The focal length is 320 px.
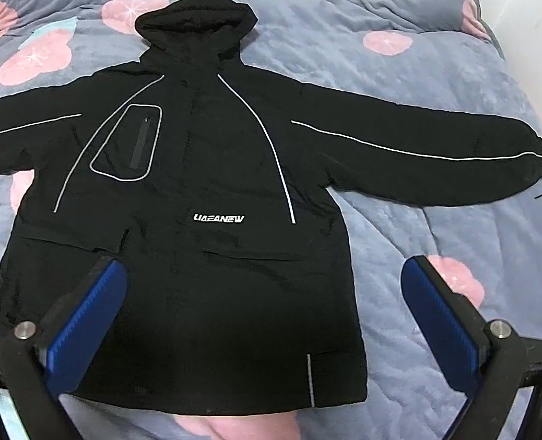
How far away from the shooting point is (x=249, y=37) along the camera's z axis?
70.0 centimetres

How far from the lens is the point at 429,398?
370mm

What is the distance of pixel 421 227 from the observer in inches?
19.71

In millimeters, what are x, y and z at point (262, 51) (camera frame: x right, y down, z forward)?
(-17, -389, 680)

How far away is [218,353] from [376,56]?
698mm

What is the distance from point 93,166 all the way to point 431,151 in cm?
59.5

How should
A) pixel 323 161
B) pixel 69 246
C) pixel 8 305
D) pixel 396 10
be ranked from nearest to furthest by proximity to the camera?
pixel 8 305 < pixel 69 246 < pixel 323 161 < pixel 396 10

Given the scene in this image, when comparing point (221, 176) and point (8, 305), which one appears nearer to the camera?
point (8, 305)

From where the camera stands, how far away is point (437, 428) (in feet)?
1.132

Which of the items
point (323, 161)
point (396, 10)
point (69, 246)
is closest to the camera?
point (69, 246)

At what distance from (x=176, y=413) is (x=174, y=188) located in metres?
0.332

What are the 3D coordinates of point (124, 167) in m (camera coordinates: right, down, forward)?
(-0.243, -0.082, 0.492)

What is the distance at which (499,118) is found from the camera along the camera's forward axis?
1.599ft

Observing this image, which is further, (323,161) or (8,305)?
(323,161)

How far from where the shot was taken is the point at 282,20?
72.5 centimetres

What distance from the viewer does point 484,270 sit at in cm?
44.8

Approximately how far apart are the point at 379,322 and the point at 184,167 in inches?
15.02

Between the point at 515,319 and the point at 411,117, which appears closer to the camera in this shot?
the point at 515,319

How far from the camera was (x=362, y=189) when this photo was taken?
528 millimetres

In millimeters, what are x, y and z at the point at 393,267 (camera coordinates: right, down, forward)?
(188, 77, 471)

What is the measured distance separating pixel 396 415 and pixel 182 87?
66.7 centimetres

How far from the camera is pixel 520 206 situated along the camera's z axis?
0.456m

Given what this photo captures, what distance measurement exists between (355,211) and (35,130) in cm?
62.2
